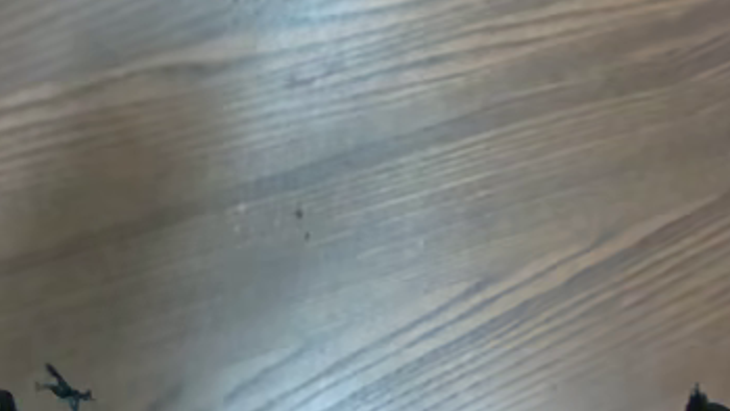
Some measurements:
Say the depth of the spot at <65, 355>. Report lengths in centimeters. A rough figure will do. 34 centimeters
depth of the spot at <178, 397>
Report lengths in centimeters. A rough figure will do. 36 centimeters
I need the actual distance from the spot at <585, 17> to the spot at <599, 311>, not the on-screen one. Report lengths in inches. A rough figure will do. 7 inches
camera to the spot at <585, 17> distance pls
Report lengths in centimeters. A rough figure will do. 37 centimeters
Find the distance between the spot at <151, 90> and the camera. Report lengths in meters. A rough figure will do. 0.33 meters
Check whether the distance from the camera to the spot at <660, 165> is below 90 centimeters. yes
